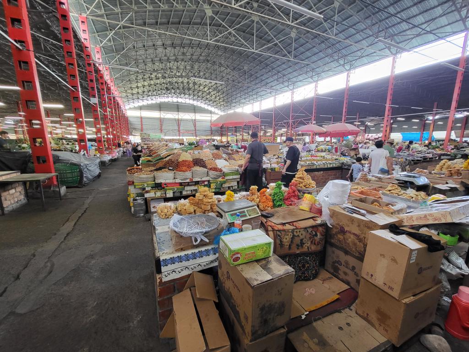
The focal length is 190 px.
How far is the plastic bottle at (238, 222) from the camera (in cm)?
193.3
